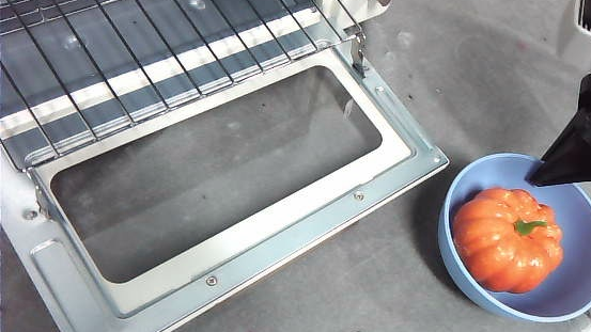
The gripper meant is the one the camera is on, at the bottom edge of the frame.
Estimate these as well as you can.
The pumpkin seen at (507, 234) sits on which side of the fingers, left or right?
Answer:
right
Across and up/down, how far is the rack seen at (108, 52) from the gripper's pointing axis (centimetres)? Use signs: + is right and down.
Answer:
(-18.5, -7.0)
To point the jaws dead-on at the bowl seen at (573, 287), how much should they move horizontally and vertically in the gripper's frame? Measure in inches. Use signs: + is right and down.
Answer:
(+6.8, +4.0)
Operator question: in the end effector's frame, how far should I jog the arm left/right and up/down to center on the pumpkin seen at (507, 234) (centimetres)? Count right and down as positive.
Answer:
(+11.6, +5.5)
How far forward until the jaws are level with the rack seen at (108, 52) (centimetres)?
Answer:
28.4
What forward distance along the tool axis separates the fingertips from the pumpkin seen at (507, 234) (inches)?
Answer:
8.7
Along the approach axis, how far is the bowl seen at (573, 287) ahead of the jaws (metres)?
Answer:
0.224
